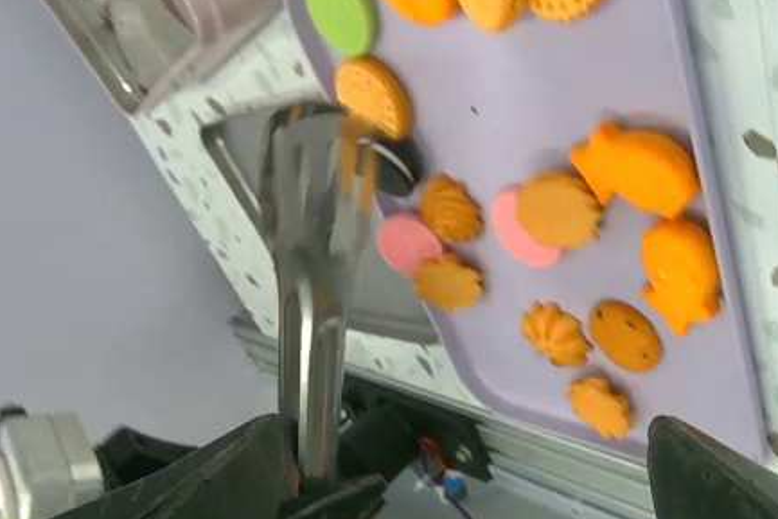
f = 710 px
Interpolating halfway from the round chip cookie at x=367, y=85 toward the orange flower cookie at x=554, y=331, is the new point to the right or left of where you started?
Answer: Right.
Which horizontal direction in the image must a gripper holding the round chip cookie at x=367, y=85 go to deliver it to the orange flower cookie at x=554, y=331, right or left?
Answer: Right.
